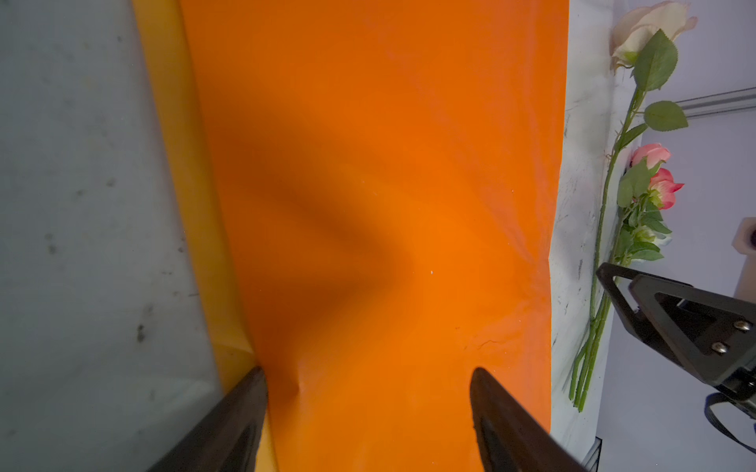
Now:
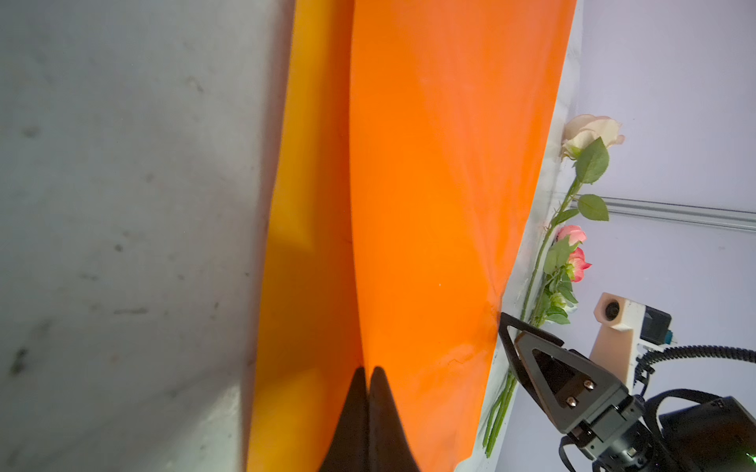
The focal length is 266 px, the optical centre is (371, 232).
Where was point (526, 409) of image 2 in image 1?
[625, 360]
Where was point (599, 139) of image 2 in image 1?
[659, 33]
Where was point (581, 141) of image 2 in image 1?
[636, 43]
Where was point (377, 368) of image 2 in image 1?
moved
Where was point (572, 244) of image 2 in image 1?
[652, 167]
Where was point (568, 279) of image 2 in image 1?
[654, 208]
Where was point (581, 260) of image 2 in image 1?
[668, 182]
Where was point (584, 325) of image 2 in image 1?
[686, 257]
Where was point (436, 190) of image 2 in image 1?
[440, 147]
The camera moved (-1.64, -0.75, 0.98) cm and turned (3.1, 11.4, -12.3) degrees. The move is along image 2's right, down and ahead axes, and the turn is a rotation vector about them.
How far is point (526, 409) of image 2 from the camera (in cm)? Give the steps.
Match in image 1: (625, 360)
Lens distortion: small, but non-square pixels can throw off triangulation
Depth ≈ 65.9 cm
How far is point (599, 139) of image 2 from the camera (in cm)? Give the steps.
Match in image 1: (659, 33)
Lens distortion: small, but non-square pixels can throw off triangulation
Depth ≈ 36.9 cm
